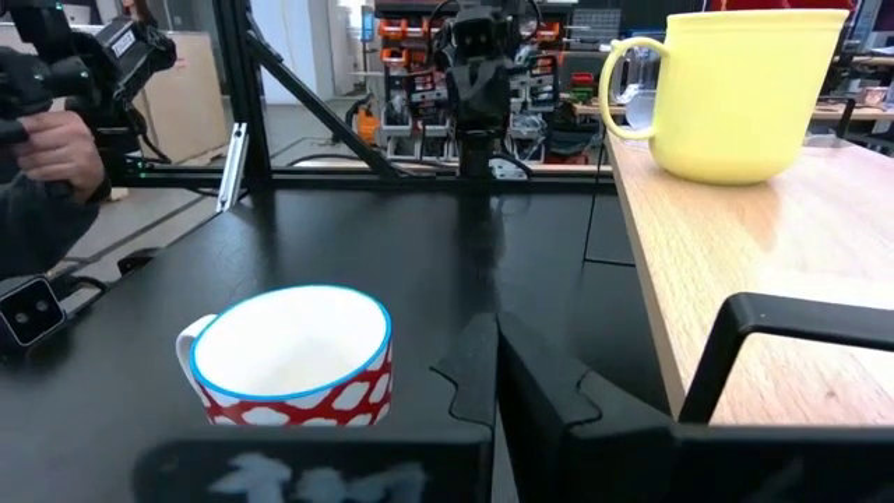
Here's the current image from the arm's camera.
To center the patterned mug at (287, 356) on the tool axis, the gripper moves 9.3 cm to the left and 7.3 cm down.
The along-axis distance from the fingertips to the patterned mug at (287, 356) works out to 9.8 cm.
